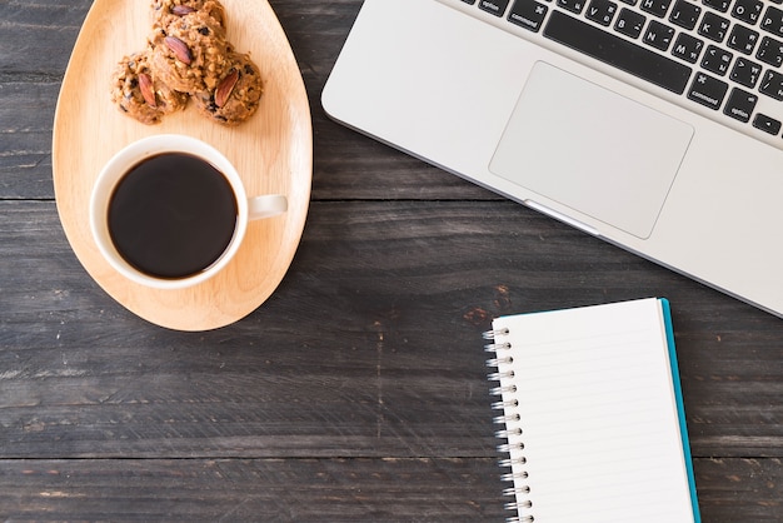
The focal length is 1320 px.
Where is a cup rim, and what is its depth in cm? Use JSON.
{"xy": [121, 170], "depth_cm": 75.9}
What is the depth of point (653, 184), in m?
0.798
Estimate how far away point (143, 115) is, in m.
0.783
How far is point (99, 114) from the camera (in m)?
0.792
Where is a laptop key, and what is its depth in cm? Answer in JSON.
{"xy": [618, 53], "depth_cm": 79.6}
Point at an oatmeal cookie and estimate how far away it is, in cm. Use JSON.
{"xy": [190, 53], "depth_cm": 75.9}
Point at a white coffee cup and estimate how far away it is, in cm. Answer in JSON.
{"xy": [173, 212], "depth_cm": 77.1}
